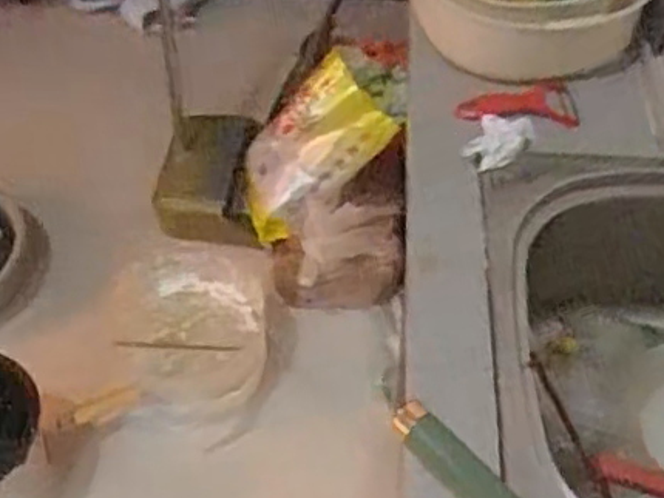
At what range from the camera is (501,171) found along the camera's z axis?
2.881ft

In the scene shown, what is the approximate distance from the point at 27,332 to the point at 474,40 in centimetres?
97.7

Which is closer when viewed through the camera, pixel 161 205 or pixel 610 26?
pixel 610 26

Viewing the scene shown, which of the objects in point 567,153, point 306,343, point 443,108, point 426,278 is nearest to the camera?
point 426,278

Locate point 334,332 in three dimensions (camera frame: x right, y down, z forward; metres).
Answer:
(0.004, 0.146, 1.613)

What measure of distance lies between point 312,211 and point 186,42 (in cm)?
83.0

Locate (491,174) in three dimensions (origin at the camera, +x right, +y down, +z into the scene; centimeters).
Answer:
(15.1, -7.0, 87.4)

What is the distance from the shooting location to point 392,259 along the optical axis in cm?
164.7

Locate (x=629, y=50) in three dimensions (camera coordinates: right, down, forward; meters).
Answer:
(0.308, -0.206, 0.957)

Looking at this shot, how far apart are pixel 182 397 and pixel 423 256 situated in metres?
0.81

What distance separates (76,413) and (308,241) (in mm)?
484

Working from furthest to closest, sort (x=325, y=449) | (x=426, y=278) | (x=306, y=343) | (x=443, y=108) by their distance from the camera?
(x=306, y=343) → (x=325, y=449) → (x=443, y=108) → (x=426, y=278)

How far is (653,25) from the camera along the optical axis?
92.9 centimetres

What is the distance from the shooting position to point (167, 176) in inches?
68.64

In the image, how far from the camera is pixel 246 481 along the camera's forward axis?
147.5cm

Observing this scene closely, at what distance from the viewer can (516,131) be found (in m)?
0.89

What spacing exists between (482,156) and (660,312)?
0.26 metres

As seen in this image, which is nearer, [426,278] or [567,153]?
[426,278]

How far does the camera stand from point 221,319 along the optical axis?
1.53m

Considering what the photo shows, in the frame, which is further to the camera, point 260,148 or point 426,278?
point 260,148

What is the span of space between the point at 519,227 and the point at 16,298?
1017 millimetres

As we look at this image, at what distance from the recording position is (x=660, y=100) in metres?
0.91

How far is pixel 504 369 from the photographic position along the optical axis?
2.480 feet
